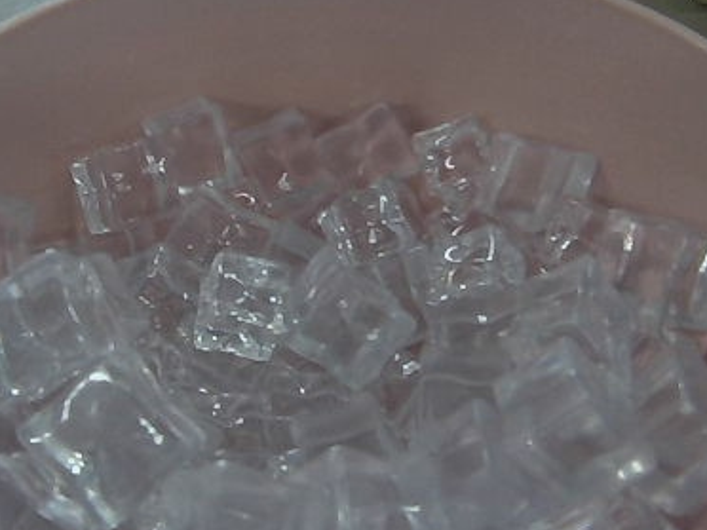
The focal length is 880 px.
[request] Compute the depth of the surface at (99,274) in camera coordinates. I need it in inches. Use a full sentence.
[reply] Looking through the camera, the surface at (99,274) is about 8.0 inches away.
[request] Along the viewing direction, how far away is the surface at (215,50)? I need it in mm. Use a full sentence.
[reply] From where the picture was taken, the surface at (215,50) is about 236 millimeters away.
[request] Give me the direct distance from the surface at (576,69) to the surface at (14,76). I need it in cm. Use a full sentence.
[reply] The segment joining the surface at (576,69) and the surface at (14,76) has a length of 14.0 centimeters.
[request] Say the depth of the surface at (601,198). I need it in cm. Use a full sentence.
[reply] The distance from the camera to the surface at (601,198) is 23.0 centimeters.
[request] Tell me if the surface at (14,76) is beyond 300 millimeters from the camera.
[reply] no
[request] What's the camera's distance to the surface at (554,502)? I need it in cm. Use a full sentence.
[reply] The range from the camera to the surface at (554,502) is 16.7 centimeters.
